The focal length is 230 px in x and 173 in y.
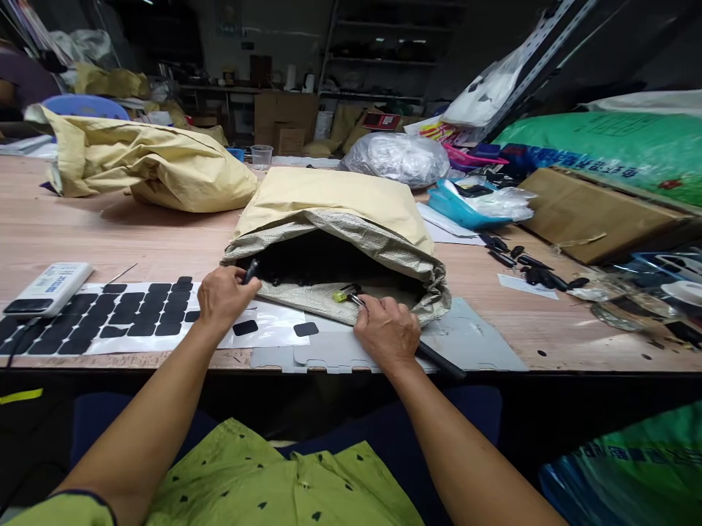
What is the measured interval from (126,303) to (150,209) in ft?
1.392

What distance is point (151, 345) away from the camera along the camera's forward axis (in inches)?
10.97

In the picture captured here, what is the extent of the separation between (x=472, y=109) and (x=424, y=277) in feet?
3.742

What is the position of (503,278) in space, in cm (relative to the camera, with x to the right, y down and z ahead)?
(33.1, 4.6, 67.0)

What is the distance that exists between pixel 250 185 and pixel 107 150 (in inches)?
13.63

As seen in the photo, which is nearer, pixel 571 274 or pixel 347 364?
pixel 347 364

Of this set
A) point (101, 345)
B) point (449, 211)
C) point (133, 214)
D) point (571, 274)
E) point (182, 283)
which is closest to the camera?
point (101, 345)

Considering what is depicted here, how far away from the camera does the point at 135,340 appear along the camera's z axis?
0.896ft

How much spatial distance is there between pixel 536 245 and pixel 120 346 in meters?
1.047

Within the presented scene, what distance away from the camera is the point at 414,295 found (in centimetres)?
53.8

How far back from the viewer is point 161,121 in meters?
1.599

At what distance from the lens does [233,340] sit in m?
0.327

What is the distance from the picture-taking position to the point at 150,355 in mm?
269

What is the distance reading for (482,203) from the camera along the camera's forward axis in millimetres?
820

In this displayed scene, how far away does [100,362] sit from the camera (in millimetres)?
236

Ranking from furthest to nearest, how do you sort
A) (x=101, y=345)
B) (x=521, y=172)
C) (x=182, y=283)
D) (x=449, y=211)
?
(x=521, y=172), (x=449, y=211), (x=182, y=283), (x=101, y=345)

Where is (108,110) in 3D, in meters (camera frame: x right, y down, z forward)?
(-1.149, -1.005, 0.797)

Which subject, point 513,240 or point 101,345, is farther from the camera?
point 513,240

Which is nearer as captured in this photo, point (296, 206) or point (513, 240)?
point (296, 206)

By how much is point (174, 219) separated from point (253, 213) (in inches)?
11.24

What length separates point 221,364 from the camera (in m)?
0.296

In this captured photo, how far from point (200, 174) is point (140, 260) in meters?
0.292

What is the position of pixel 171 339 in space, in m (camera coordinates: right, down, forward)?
(-0.278, 0.165, 0.296)
